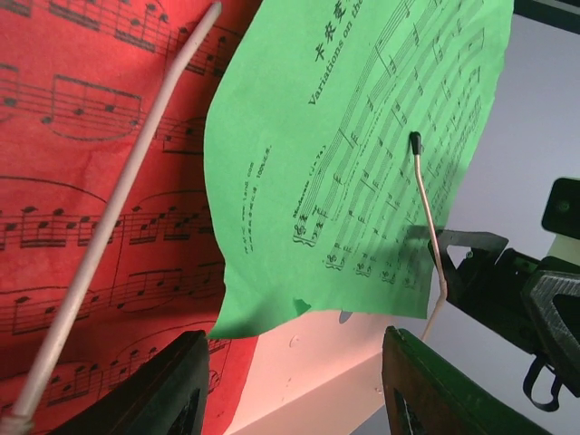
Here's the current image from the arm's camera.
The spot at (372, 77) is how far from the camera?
14.8 cm
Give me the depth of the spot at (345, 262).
19.4 cm
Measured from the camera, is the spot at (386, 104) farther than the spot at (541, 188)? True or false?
False
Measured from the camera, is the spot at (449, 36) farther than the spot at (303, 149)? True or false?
True
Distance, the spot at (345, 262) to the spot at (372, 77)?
9.5 cm
